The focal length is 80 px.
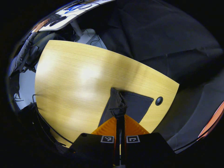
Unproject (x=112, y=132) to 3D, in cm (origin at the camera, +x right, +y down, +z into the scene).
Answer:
(-0.2, 7.5, 8.3)

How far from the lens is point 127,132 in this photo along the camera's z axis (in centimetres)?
8.0

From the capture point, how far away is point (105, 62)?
0.202 meters

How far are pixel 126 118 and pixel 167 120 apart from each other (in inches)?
16.76

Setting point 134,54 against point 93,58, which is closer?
point 93,58

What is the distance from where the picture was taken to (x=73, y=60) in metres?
0.182

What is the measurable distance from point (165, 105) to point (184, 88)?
20.6cm

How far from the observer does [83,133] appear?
6.8 cm

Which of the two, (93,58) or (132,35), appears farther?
(132,35)

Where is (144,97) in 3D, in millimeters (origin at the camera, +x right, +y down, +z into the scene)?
(114, 54, 247)

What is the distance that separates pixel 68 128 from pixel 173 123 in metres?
0.591

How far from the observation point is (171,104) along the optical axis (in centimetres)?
30.3

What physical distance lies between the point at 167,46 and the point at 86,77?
0.543 meters

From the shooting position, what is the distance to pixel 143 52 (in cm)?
57.0

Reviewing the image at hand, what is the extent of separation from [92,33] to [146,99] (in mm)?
1102

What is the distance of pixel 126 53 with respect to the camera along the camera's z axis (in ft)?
2.406

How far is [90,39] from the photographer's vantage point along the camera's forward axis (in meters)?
0.829

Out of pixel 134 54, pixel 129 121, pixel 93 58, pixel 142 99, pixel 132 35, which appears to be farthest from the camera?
pixel 134 54

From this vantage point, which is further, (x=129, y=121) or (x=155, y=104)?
(x=155, y=104)

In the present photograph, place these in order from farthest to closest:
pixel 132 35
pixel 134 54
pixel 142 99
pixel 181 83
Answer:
pixel 134 54 → pixel 132 35 → pixel 181 83 → pixel 142 99

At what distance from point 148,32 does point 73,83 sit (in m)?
0.579

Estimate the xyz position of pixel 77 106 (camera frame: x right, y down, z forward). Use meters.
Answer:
(-0.118, 0.085, 0.222)

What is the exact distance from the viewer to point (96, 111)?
0.233 m
